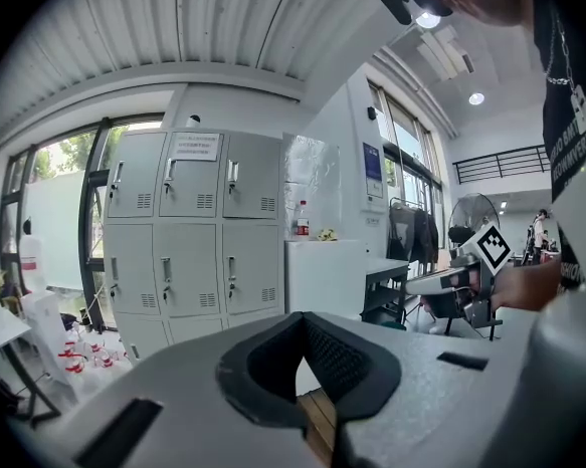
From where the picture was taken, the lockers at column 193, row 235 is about 61.4cm away.
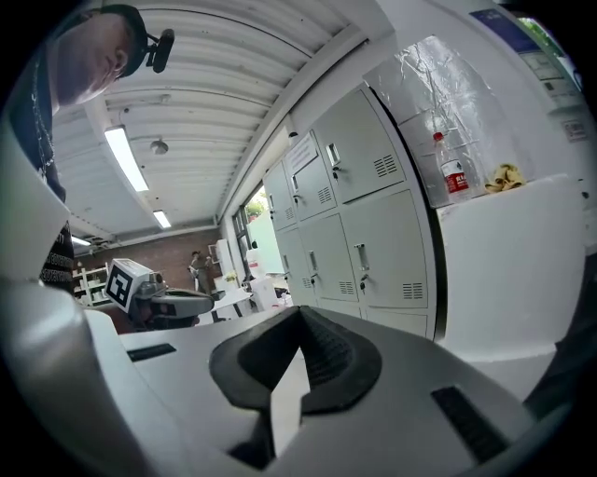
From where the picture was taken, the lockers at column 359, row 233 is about 54.2cm away.
